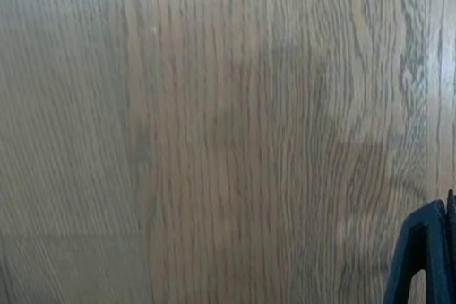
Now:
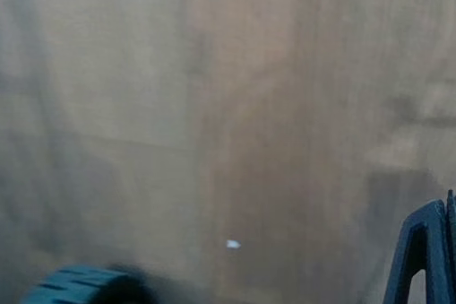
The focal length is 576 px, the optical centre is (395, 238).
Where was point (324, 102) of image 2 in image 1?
[260, 170]
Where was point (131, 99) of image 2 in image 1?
[79, 194]
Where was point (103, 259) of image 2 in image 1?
out of view
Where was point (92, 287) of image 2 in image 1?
out of view
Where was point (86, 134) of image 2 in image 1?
[35, 234]
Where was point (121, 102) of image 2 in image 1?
[69, 198]
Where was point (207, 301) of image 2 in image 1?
out of view
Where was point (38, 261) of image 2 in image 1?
out of view
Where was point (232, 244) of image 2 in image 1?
out of view
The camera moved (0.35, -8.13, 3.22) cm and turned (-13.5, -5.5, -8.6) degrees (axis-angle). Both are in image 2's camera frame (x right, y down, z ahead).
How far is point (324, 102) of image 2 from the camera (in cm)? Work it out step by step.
Same point in image 1: (260, 170)
Lens distortion: small
Corrected for the turn = (260, 170) rotated by (13.5, 5.5, 8.6) degrees = (333, 12)
Disparity in y = 12 - 102 = -90 px
Pixels from centre = 12 - 238 = -226 px
Depth = (focal length * move down - pixels from centre * move ahead) / disparity = (576 * (-8.13) - (-226) * 3.22) / (-90) = (-4682.88 - (-727.72)) / (-90) = -3955.16 / (-90) = 43.9 cm
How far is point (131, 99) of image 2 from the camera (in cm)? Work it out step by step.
Same point in image 1: (79, 194)
Lens distortion: small
Corrected for the turn = (79, 194) rotated by (13.5, 5.5, 8.6) degrees = (153, 14)
Disparity in y = 14 - 99 = -85 px
Pixels from centre = 14 - 238 = -224 px
Depth = (focal length * move down - pixels from centre * move ahead) / disparity = (576 * (-8.13) - (-224) * 3.22) / (-85) = (-4682.88 - (-721.28)) / (-85) = -3961.6 / (-85) = 46.6 cm
